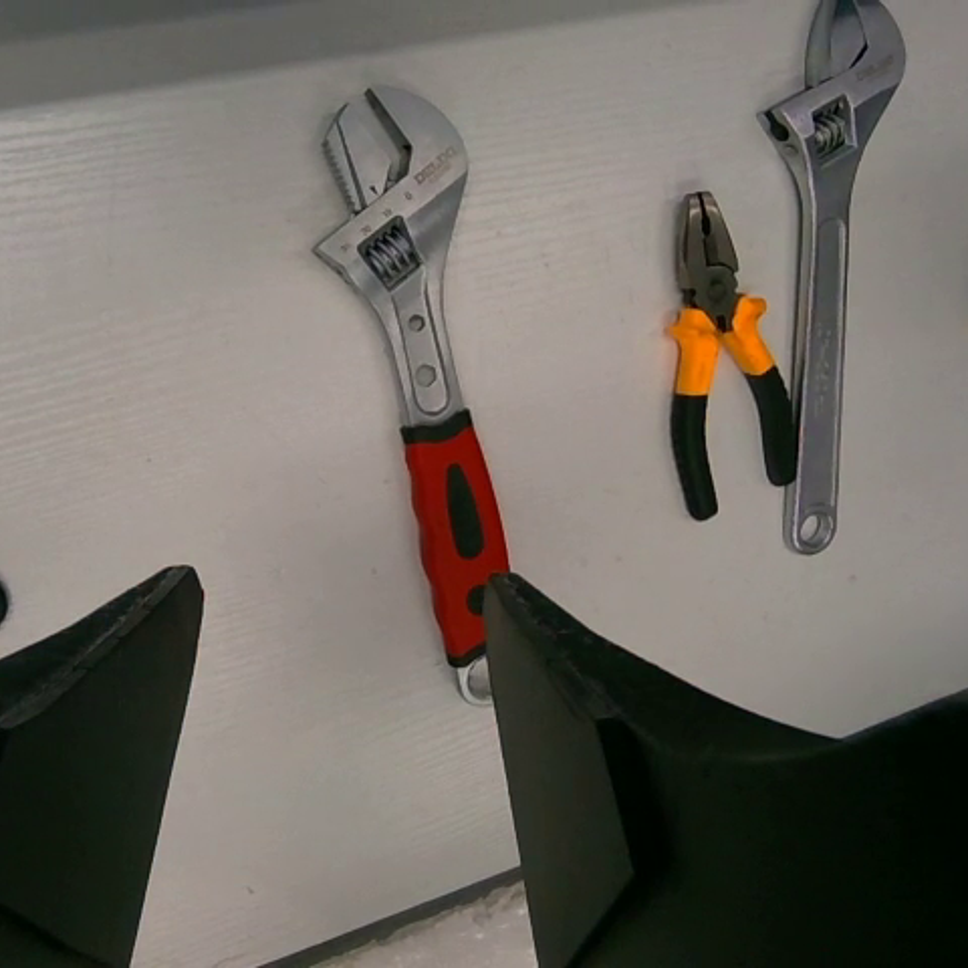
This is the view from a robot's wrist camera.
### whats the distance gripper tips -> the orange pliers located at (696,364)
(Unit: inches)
9.7 in.

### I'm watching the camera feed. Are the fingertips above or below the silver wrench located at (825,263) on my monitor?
Below.

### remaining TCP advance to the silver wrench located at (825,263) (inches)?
8.6 in.

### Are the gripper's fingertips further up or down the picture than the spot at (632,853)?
Up.

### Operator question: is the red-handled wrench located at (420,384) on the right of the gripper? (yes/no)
Yes.

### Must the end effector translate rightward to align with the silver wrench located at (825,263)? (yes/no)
Yes.

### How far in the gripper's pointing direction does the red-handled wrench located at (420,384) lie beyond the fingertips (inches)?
5.9 in.

